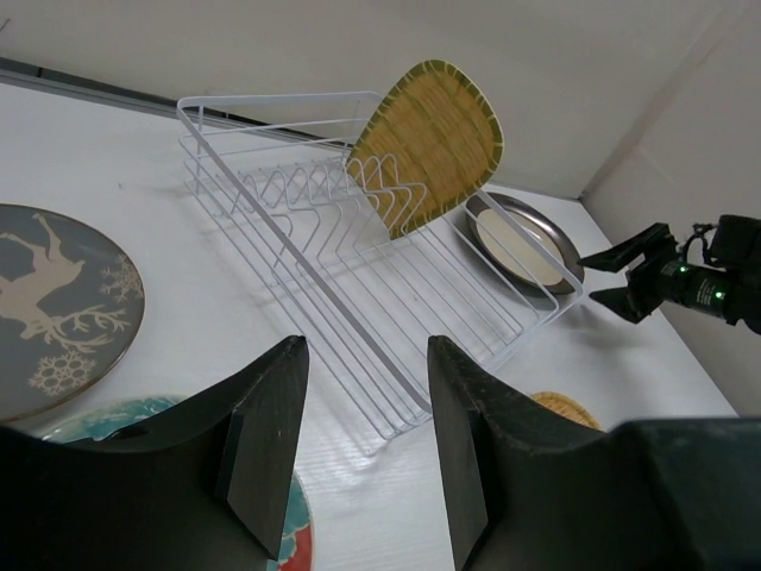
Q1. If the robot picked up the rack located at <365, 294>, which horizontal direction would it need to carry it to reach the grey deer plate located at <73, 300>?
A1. left

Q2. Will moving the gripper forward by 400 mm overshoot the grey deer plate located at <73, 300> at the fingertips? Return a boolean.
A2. True

